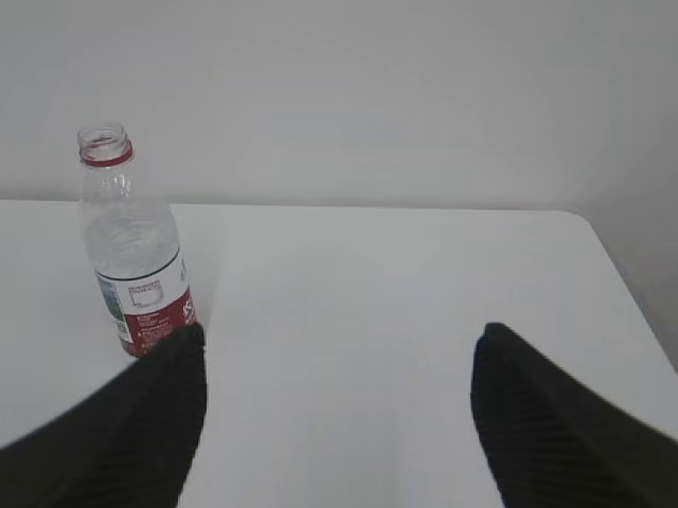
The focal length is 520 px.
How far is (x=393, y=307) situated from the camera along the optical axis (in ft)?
1.725

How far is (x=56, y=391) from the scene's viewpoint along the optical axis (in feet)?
1.456

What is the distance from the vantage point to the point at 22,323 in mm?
502

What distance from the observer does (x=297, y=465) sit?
1.291ft

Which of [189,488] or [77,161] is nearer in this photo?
[189,488]

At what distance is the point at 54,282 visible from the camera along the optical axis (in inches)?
21.45

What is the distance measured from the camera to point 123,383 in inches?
3.47

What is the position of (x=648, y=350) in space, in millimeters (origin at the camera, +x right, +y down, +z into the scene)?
(288, 109, 491)

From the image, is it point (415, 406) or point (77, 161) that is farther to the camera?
point (77, 161)

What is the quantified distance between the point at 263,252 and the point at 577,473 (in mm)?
528

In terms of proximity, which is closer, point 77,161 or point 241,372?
point 241,372

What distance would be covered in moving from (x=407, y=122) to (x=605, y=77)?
0.215m

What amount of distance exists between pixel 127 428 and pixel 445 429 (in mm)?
381

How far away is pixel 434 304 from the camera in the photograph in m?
0.531

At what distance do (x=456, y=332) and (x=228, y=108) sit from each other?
0.349m

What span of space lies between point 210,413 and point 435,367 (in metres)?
0.198

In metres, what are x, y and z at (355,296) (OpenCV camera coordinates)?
(0.015, 0.064, 0.537)

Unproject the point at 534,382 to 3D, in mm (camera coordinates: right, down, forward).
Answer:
(33, 25, 88)

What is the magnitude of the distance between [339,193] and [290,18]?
0.730ft

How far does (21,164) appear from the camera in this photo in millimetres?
642

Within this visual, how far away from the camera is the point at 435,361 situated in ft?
1.555
